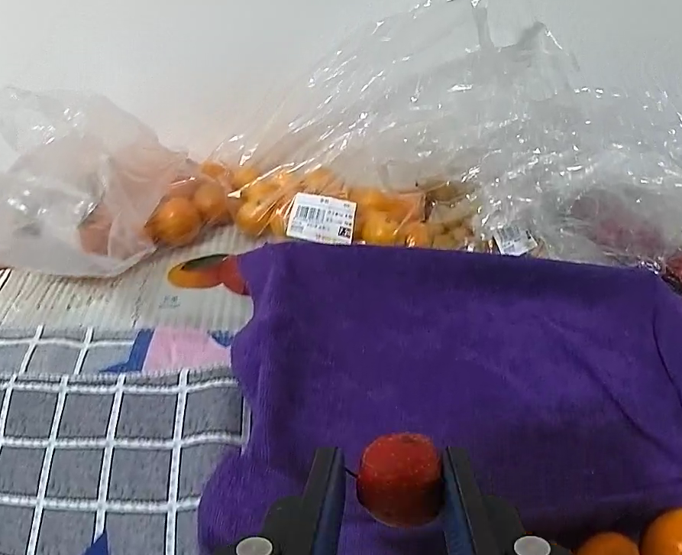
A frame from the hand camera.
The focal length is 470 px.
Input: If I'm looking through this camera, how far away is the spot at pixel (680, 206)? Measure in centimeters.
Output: 31.6 centimeters
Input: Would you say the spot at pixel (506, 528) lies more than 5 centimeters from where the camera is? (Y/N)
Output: Y
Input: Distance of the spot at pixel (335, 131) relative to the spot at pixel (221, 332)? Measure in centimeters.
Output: 17.9 centimeters
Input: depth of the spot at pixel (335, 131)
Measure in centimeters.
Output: 36.6 centimeters
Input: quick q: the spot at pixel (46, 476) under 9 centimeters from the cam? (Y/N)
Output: N
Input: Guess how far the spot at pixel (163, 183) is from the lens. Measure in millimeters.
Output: 329 millimeters
